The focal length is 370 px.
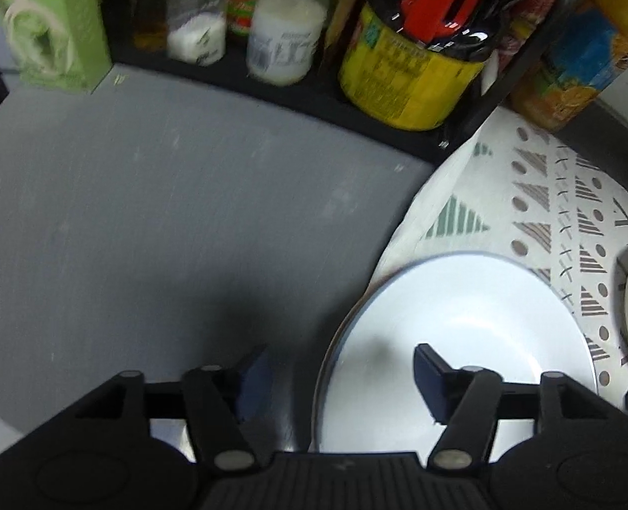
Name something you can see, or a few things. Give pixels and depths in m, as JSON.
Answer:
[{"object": "patterned cloth", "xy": [548, 199], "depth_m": 0.310}, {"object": "yellow can", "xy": [408, 74], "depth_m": 0.223}, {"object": "black rack", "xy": [297, 94], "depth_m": 0.275}, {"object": "large white plate", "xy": [468, 324], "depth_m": 0.218}, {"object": "grey counter", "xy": [147, 209], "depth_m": 0.239}]

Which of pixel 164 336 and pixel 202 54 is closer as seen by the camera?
pixel 164 336

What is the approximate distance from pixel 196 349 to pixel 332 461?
0.173m

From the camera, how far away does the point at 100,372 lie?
19.5 cm

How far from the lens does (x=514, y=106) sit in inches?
13.79

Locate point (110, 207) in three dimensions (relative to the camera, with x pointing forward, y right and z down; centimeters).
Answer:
(23.4, -14.5, -3.4)

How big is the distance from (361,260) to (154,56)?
0.244 m

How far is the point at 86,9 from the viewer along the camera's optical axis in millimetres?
196

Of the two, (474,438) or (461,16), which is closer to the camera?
(474,438)

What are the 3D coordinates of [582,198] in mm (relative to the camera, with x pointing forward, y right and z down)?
(327, 294, -65)

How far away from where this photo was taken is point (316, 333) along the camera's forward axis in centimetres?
22.9

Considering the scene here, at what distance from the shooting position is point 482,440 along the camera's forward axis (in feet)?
0.203

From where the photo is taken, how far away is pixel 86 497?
0.143 feet

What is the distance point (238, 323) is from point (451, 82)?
0.213m

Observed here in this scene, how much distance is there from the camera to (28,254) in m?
0.209

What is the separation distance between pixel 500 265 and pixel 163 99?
287 mm

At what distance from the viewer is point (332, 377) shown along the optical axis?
186 millimetres

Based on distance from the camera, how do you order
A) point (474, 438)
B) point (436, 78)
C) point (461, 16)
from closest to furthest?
point (474, 438), point (461, 16), point (436, 78)
